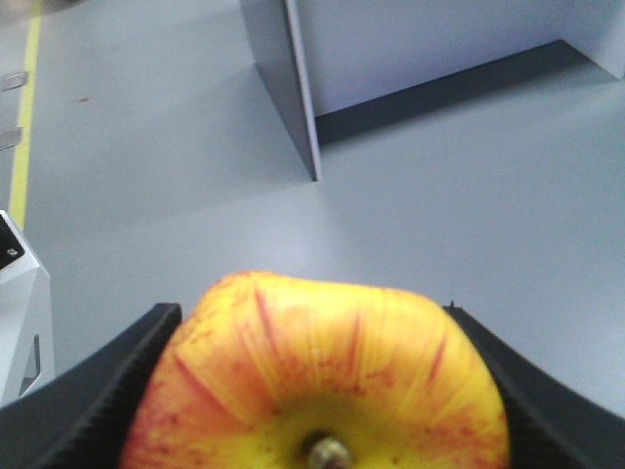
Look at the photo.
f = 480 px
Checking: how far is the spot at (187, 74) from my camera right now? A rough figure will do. Somewhere near 2.1 m.
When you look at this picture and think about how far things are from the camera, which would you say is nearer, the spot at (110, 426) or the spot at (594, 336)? The spot at (110, 426) is closer.
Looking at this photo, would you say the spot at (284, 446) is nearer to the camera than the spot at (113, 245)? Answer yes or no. yes
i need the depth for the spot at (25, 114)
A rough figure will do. 2.0 m, roughly.
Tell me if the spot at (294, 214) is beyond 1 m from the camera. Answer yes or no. yes
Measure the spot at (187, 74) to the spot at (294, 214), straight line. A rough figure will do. Best guess: 0.9 m.
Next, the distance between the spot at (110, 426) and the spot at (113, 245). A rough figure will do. ~1.6 m
